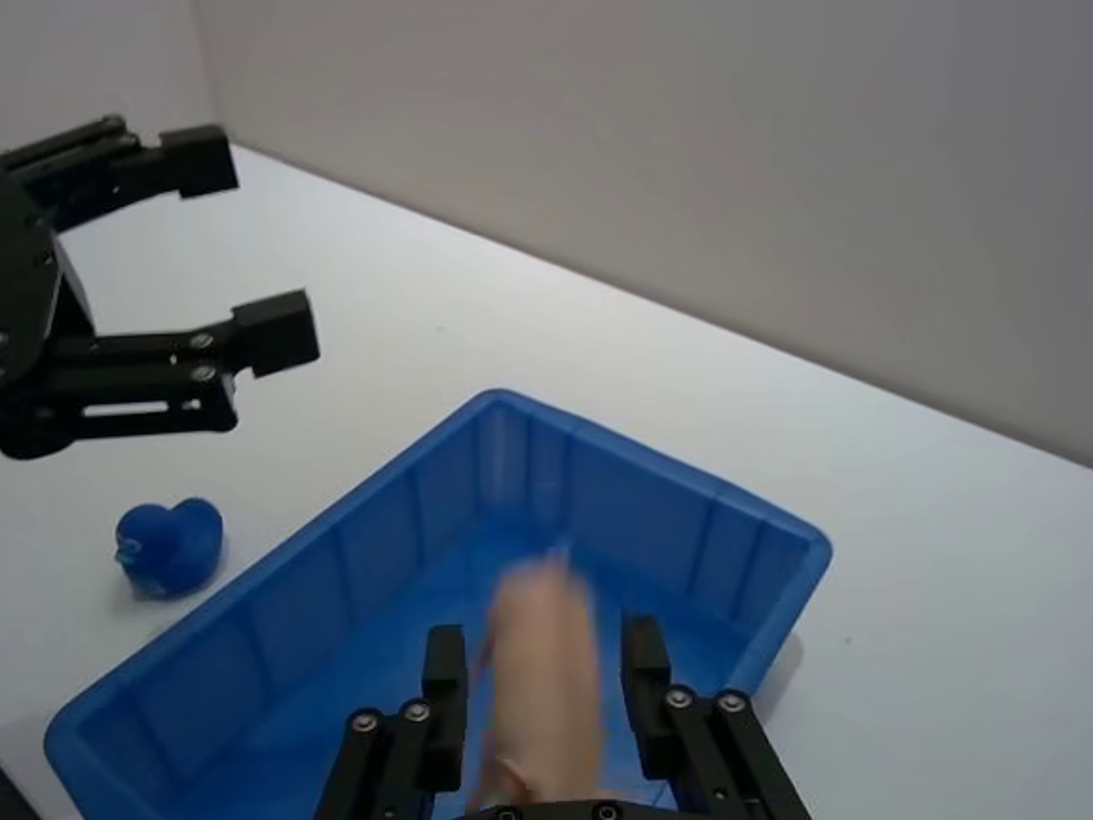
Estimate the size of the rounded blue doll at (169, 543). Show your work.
True size ≈ 4.5 cm
Opposite edges: (165, 507), (177, 597)
Size in pixels = √((177 - 165)² + (597 - 507)²) = 91 px
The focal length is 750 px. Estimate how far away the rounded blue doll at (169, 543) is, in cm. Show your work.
Distance from the camera = focal length · true size / size in pixels = 750 · 4.5 / 91 = 37.1 cm
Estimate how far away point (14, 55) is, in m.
0.657
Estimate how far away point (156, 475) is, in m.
0.428
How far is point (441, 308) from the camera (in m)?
0.579
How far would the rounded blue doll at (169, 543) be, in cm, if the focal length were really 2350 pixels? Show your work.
Distance from the camera = focal length · true size / size in pixels = 2350 · 4.5 / 91 = 116.2 cm
